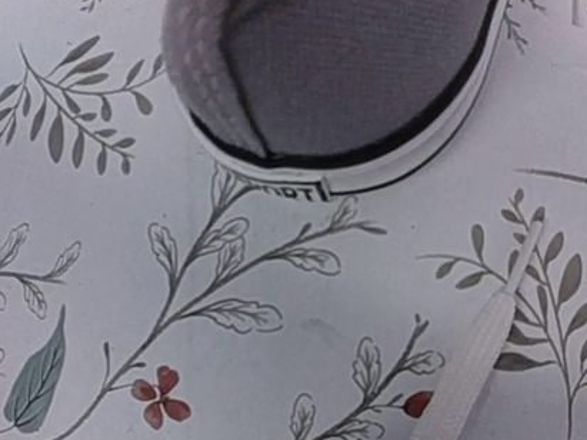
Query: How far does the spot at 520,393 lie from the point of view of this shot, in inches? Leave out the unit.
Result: 3.6
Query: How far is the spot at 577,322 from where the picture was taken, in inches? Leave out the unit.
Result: 3.6
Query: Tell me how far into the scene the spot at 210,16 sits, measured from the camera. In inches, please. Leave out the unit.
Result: 1.9
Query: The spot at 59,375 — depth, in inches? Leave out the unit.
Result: 4.2
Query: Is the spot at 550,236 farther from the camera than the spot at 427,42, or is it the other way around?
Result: spot at 550,236
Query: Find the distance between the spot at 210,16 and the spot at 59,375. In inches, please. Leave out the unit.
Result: 3.8
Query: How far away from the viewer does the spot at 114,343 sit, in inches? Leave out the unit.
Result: 4.2
